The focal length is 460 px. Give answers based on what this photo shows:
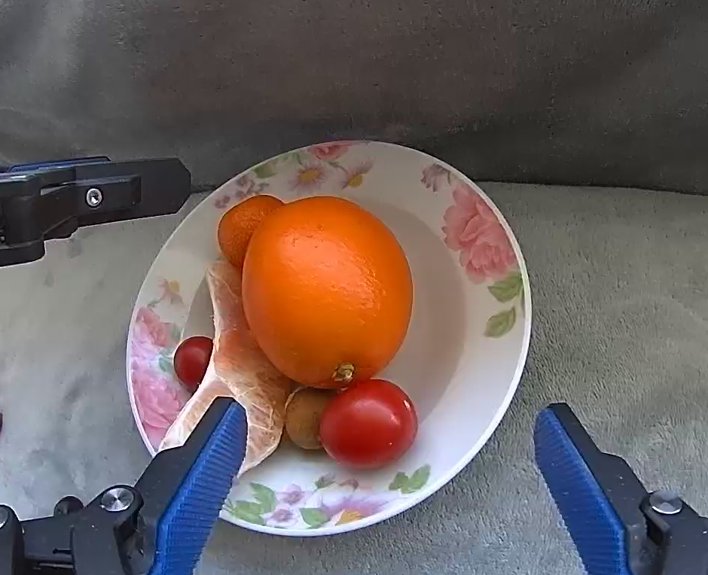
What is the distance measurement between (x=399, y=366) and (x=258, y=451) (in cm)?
6.6

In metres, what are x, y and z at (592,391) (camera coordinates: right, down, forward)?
(0.095, 0.042, 0.165)

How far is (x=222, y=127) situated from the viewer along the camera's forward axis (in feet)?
0.760

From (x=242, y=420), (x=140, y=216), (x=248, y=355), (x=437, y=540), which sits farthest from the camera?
(x=248, y=355)

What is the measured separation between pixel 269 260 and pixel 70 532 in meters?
0.111

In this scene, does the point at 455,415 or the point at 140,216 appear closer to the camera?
the point at 140,216

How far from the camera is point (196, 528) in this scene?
7.9 cm

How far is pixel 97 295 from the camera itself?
0.268 meters

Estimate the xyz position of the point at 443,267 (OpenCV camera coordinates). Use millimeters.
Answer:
(38, -8, 194)

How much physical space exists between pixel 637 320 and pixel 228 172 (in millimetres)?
230

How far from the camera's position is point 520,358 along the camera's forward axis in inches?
5.92

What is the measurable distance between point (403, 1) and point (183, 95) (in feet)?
0.384

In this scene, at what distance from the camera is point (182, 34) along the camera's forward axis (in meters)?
0.169

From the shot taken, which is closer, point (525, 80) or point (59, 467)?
point (525, 80)

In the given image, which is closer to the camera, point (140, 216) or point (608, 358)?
point (140, 216)

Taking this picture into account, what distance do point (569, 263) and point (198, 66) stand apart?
0.191 m

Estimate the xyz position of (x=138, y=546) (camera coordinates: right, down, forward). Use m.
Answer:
(-0.038, 0.044, 0.065)

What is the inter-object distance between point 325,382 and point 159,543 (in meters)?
0.097

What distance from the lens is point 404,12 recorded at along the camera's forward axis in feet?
0.498

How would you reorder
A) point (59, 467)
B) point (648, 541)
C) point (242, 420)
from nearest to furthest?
point (648, 541) < point (242, 420) < point (59, 467)

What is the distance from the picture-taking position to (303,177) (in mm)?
229

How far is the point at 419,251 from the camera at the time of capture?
0.667 feet

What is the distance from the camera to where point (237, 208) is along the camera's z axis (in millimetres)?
202
